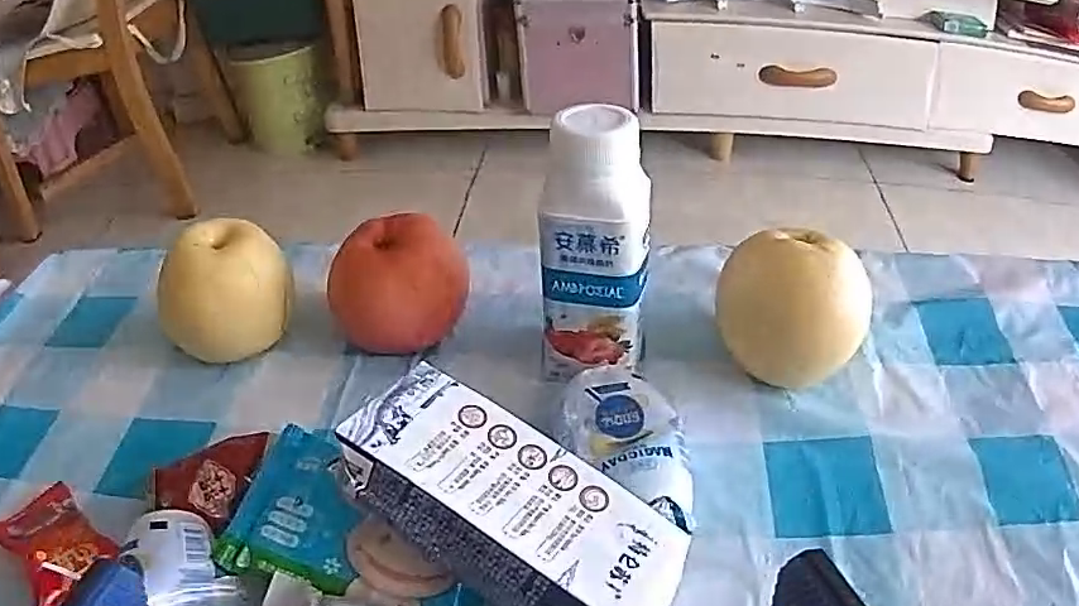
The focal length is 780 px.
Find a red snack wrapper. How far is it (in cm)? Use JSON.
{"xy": [57, 535], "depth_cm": 32.1}
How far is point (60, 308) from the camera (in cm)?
50.7
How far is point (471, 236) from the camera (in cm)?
132.4
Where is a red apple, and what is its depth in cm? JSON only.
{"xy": [399, 282], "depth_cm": 39.5}
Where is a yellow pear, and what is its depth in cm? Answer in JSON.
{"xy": [225, 289], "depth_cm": 40.1}
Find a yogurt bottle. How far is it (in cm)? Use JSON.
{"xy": [594, 244], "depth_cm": 34.1}
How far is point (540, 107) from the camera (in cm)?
139.9
